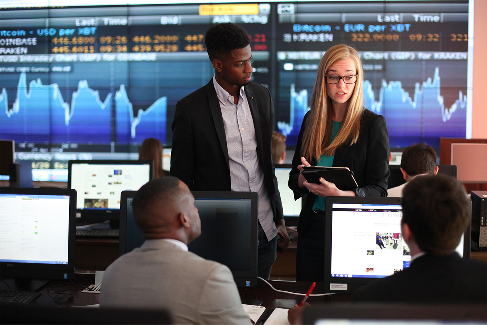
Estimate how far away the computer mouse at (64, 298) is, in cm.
156.2
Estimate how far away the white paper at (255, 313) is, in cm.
145.8
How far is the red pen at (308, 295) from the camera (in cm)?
145.0
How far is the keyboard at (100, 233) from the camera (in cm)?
293.6
